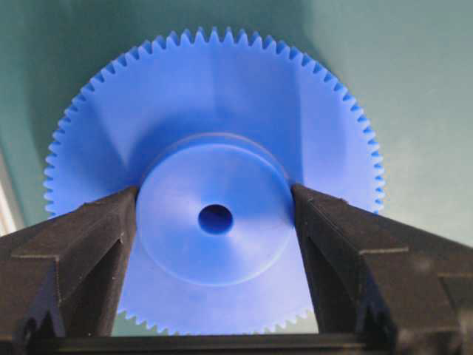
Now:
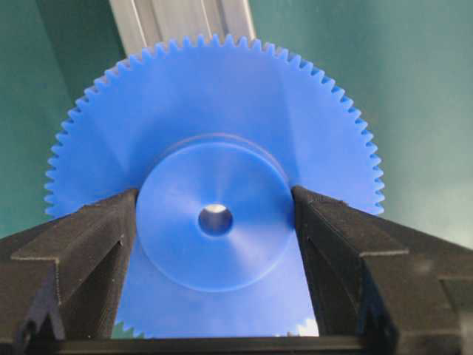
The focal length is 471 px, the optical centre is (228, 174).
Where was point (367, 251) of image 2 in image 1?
on the gripper
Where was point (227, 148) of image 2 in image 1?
moved
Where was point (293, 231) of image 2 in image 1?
moved
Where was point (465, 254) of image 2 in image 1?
on the gripper
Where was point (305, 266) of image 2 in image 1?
on the gripper
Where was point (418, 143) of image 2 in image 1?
out of view
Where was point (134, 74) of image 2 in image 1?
moved
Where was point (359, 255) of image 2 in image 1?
on the gripper
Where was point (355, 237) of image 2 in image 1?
on the gripper
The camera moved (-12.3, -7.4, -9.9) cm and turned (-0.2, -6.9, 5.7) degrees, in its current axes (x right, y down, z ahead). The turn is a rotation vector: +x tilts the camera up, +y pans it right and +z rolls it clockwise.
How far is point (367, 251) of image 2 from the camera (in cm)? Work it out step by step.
Match in image 1: it moves with the camera, so can't triangulate
Estimated depth: about 9.9 cm
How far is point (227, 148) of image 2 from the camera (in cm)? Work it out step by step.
Match in image 1: it moved, so can't triangulate
Estimated depth: about 14.6 cm
